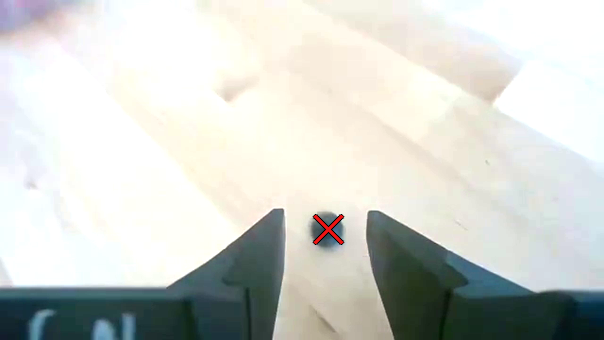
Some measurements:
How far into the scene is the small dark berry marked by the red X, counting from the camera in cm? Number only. 15.0
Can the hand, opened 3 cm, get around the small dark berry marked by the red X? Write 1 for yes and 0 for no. 1
